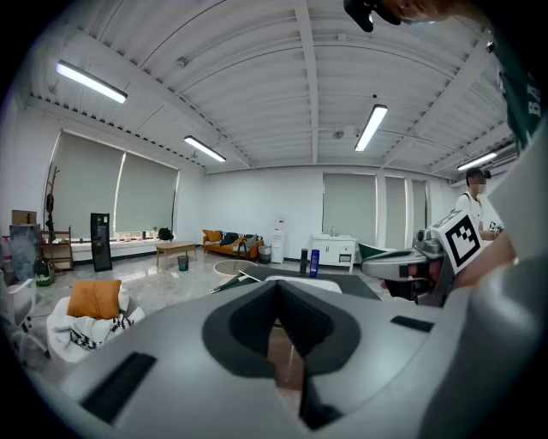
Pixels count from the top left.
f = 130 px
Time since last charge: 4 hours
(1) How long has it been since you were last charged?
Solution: 4 hours
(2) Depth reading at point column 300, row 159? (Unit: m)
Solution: 3.23
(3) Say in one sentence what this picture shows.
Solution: A wide-angle view of a bright white room with seating, tables and window blinds, seen past a grey gripper in the foreground, with people at the right edge.
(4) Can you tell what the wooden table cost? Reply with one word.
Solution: No
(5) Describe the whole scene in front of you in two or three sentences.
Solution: I'm looking into a large white room with strip lights on the ceiling and pale blinds over the windows. There is a sofa by the far wall, a wooden table, a white cabinet and a white chair holding an orange cushion. My grey gripper fills the foreground, and a person in white stands on the right near a black-and-white square marker.
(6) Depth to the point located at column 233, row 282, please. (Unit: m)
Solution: 0.61
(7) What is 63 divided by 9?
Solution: It's 7.
